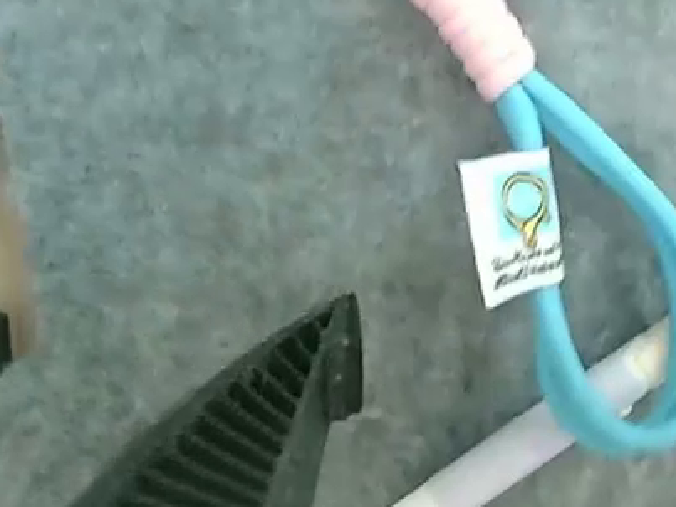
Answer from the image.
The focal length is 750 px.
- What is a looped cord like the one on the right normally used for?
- Holding or hanging something, like a wrist strap
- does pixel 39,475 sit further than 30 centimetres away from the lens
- No.
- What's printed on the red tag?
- Tag is white, not red; it shows a gold ring or clasp with text below
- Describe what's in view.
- A black ribbed gripper finger over a mottled grey surface, with a blue cord loop that has a pink wrapped section and a small label, lying across a whitish rod.
